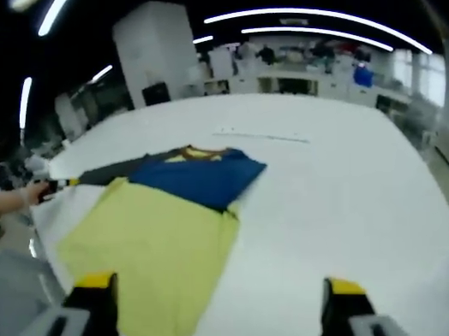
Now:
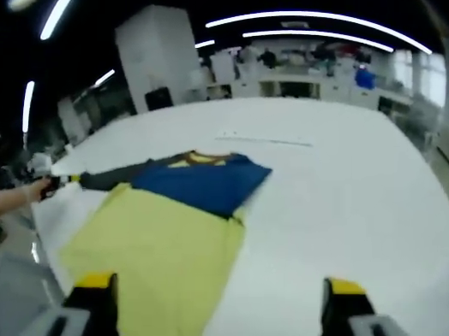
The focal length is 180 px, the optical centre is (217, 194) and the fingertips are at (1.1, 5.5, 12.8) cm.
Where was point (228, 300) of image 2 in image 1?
[222, 294]
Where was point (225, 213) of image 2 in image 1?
[220, 207]
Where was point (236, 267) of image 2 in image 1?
[231, 260]
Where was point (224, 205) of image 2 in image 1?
[219, 199]
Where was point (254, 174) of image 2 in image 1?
[250, 169]
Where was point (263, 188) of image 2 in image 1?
[258, 183]
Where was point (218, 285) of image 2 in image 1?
[212, 279]
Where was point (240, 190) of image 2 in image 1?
[235, 184]
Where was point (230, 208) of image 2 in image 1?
[225, 202]
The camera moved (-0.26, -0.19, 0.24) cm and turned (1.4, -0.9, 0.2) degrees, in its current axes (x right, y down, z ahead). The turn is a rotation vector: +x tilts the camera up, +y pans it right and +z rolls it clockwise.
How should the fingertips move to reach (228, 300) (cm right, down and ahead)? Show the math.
Same point in image 1: (222, 294)
Lens distortion: too large to triangulate
Depth ≈ 18.7 cm
Right of the camera ≈ 1.3 cm
Down from the camera ≈ 12.6 cm
Offset = (right, down, depth) − fingertips = (1.3, 12.6, 18.7) − (1.1, 5.5, 12.8) = (0.2, 7.1, 5.9) cm
If I closed now, would that point be between the fingertips? no
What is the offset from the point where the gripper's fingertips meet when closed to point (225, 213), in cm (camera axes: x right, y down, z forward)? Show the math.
Same point in image 1: (220, 207)
Lens distortion: small
Corrected for the turn = (220, 207) rotated by (-1.4, 0.9, -0.2) degrees = (223, 211)
Disparity in x = 223 − 225 = -2 px, too small to triangulate
Depth ≈ 28.5 cm
Right of the camera = (x − centre x) × depth / focal length = (225 − 217) × 28.5 / 180 = 1.3 cm
Down from the camera = (y − centre y) × depth / focal length = (213 − 194) × 28.5 / 180 = 3.0 cm
Offset = (right, down, depth) − fingertips = (1.3, 3.0, 28.5) − (1.1, 5.5, 12.8) = (0.2, -2.5, 15.7) cm
If I closed now, would that point be between the fingertips? no
